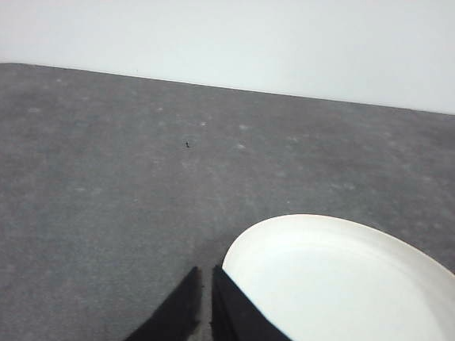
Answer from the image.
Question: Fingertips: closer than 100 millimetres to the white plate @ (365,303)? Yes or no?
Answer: No

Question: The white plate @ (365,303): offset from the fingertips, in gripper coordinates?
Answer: 126 millimetres to the right / 115 millimetres down / 135 millimetres forward

